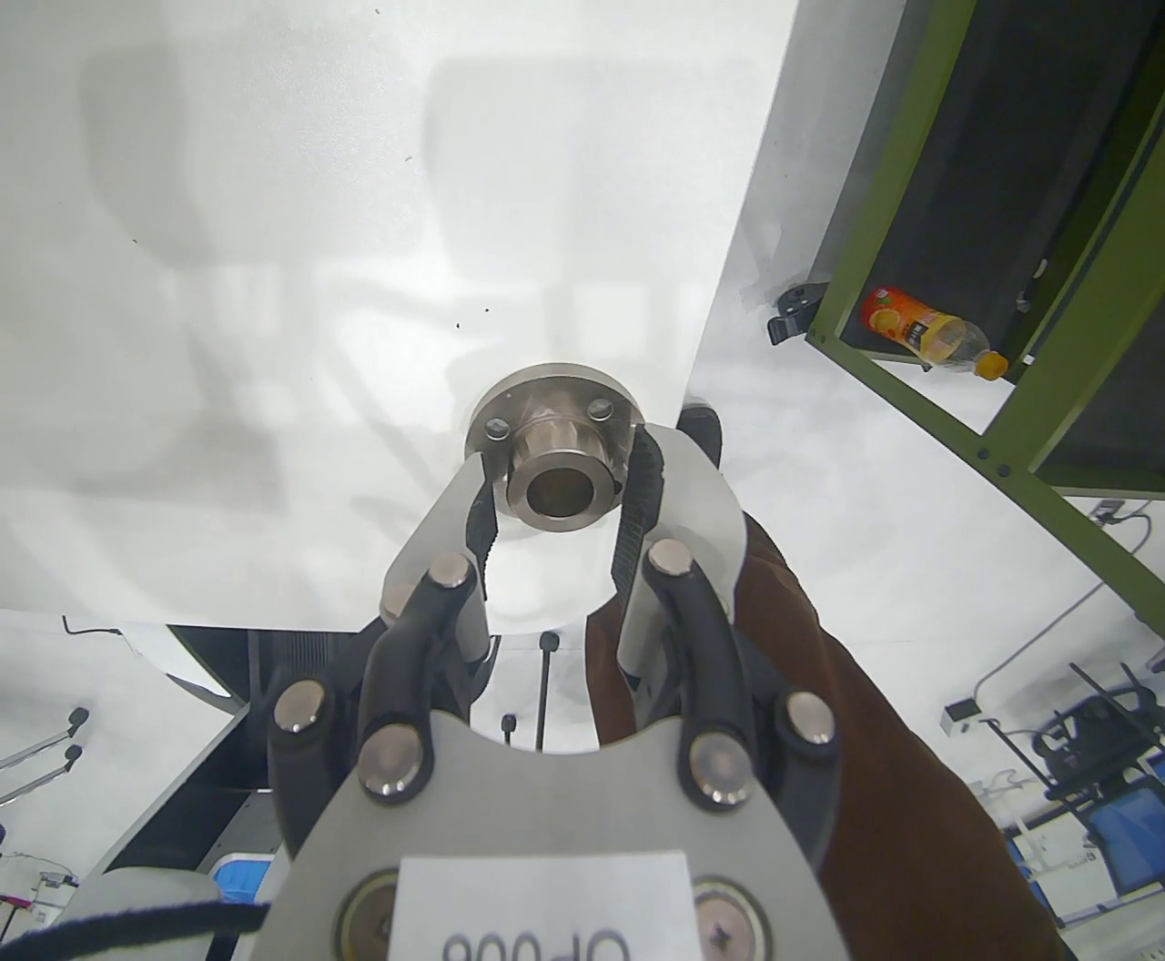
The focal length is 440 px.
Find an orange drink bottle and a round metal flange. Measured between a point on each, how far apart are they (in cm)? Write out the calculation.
Orange drink bottle: pixel (928, 331), depth ≈ 52.2 cm
Round metal flange: pixel (555, 455), depth ≈ 11.3 cm
Gap across the image ≈ 48.9 cm
Depth gap = 52.2 - 11.3 = 40.9 cm
Straight-line distance = √(gap across the image² + depth gap²) = √(48.9² + 40.9²) = 63.7 cm
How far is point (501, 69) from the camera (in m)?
0.081
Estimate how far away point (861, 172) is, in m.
0.594
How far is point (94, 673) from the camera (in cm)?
124.0
